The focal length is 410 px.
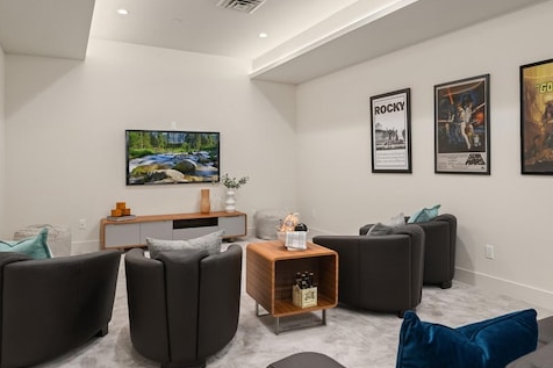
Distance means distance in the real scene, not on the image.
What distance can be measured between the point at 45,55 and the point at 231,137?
281 centimetres

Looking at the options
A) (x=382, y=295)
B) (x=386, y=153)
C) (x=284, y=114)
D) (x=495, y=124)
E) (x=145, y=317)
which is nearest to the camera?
(x=145, y=317)

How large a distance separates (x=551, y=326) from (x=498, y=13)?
3004 millimetres

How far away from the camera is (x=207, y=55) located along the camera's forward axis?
6.56m

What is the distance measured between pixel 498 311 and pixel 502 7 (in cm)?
270

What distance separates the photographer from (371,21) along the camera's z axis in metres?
4.12

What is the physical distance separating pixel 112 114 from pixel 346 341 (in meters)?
4.81

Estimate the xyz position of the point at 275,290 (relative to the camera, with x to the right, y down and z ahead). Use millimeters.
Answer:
(-1, 836, 3175)

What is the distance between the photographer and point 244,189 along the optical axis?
22.7 ft

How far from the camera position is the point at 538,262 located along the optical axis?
11.4 feet

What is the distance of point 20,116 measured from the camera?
18.0 ft

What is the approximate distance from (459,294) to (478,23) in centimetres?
267

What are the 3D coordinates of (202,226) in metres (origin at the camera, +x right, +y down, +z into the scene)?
(-1.11, 0.65, 6.19)

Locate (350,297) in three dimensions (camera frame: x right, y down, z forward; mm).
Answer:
(610, 936, 3310)

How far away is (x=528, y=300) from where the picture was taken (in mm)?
3550

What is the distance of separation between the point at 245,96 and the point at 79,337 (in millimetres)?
4985

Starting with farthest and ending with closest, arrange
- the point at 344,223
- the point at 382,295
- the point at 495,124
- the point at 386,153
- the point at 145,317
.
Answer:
the point at 344,223 → the point at 386,153 → the point at 495,124 → the point at 382,295 → the point at 145,317

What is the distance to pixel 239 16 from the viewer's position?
4960mm

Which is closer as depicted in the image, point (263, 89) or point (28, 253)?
point (28, 253)

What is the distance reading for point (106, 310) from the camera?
287 cm

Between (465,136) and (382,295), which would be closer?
(382,295)

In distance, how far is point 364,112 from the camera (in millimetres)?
5622

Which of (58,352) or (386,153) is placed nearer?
(58,352)
